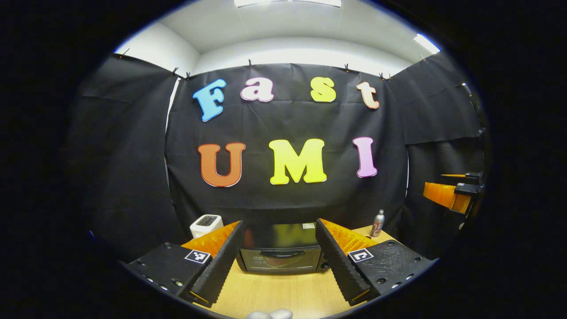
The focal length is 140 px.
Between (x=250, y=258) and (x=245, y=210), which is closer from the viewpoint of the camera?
(x=250, y=258)

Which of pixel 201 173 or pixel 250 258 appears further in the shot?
pixel 201 173

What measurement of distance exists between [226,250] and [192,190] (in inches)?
31.65

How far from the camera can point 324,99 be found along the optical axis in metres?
0.812

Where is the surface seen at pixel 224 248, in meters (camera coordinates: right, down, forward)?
(-0.043, 0.072, 0.082)

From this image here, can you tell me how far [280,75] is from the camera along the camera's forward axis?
79.4 cm

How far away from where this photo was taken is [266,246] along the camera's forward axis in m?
0.357

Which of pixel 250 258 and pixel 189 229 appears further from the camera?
pixel 189 229

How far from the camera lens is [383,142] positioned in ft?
2.538

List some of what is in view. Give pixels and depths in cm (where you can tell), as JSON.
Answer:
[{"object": "wooden table", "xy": [284, 290]}, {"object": "black electric oven", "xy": [280, 253], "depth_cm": 32.6}, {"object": "metal can", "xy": [377, 223], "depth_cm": 49.9}, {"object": "white toaster", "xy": [206, 225], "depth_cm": 50.7}]

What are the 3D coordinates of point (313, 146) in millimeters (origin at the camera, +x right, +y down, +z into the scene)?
(179, -111, 787)

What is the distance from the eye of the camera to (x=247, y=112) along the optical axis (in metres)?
0.781

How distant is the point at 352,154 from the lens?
78.0 cm

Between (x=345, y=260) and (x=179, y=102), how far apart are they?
1187 mm

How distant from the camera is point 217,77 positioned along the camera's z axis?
2.561 ft

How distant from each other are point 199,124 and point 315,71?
36.08 inches

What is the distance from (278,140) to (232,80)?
60.6cm

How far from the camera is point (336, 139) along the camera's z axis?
2.615ft
